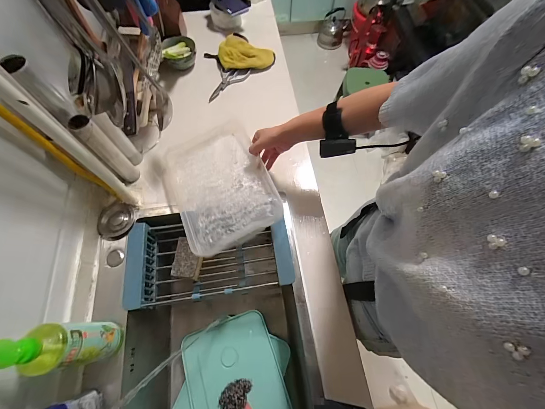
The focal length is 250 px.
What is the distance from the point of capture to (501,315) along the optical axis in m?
0.177

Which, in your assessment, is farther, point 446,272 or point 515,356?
point 446,272

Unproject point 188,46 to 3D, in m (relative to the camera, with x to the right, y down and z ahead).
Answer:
(-0.291, -0.546, 0.850)

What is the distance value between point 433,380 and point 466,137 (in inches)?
9.74

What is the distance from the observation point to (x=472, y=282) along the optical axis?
7.83 inches

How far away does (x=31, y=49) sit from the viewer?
530 millimetres

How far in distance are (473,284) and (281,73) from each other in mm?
875

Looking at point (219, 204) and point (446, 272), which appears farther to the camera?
point (219, 204)

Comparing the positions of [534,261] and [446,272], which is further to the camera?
[446,272]

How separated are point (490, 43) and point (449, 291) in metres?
0.222

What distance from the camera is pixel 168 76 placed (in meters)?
0.817

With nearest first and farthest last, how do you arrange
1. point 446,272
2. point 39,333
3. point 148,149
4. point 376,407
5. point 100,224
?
point 446,272 → point 39,333 → point 100,224 → point 148,149 → point 376,407

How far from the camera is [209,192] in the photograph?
0.592 metres

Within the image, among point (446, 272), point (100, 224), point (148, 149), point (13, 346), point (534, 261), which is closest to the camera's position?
point (534, 261)

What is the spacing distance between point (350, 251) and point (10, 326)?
1.829ft

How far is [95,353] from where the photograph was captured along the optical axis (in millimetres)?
417

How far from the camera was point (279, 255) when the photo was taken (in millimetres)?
563

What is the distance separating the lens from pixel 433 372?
255mm

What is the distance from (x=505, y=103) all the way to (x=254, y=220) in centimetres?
41.8

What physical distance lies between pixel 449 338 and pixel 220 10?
110.5cm

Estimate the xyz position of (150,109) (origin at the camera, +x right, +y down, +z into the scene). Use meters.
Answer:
(-0.365, -0.284, 0.737)

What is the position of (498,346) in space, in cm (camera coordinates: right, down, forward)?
(16.6, 10.5, 18.1)

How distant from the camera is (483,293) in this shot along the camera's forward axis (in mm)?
190
